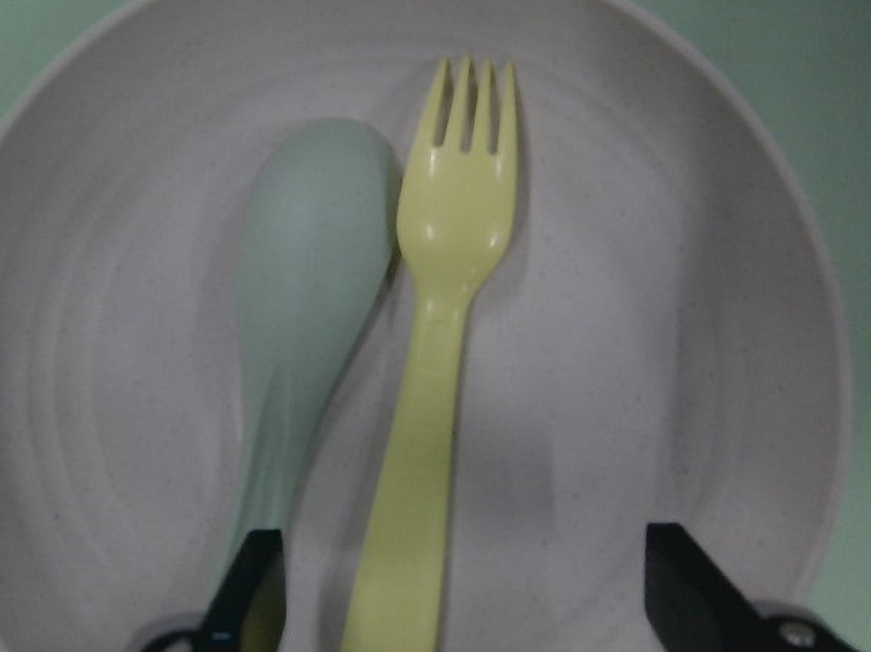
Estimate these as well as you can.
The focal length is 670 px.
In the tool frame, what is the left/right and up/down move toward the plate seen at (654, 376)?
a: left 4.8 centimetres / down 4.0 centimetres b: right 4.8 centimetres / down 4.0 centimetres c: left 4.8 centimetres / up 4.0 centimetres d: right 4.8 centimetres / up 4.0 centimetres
d

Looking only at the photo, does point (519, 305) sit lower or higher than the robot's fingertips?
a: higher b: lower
a

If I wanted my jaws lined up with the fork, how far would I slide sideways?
Left 0.2 centimetres

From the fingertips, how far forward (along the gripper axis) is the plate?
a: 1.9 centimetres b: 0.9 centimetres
b

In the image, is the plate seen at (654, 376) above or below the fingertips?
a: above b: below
a

